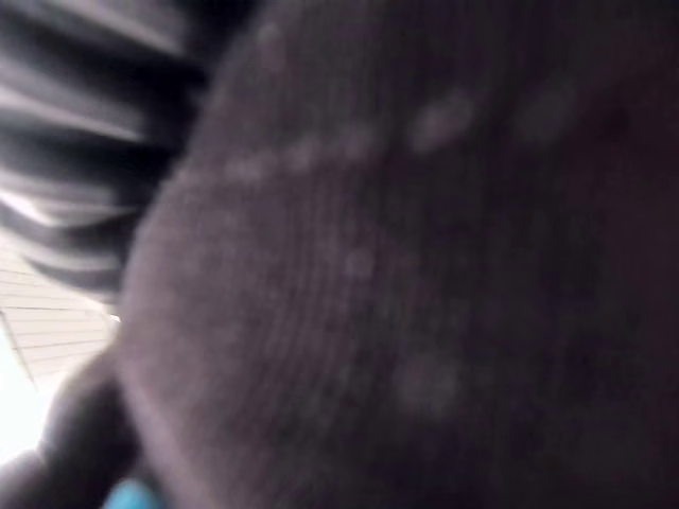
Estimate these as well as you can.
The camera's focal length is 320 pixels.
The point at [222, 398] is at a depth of 4 centimeters.
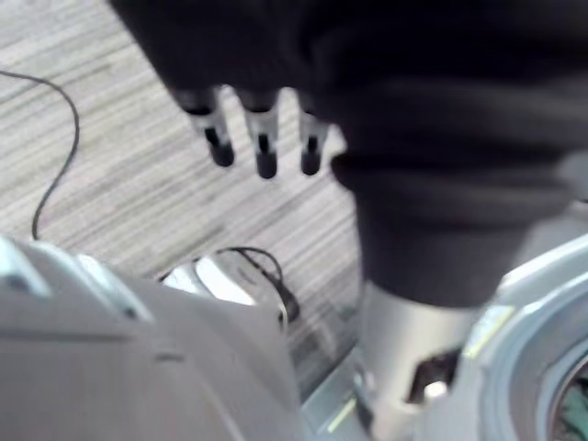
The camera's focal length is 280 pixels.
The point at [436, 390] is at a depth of 7 centimeters.
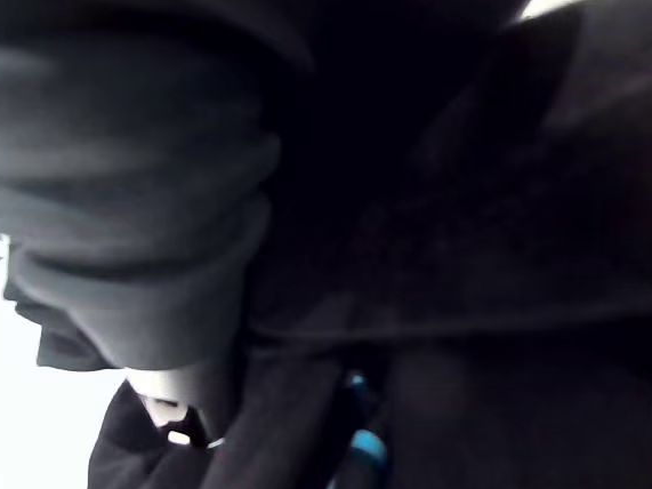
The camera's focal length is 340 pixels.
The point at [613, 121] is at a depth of 8 centimeters.
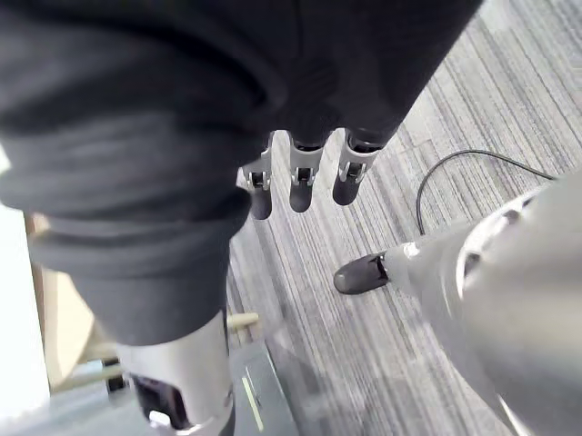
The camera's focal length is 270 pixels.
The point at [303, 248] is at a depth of 66 centimeters.
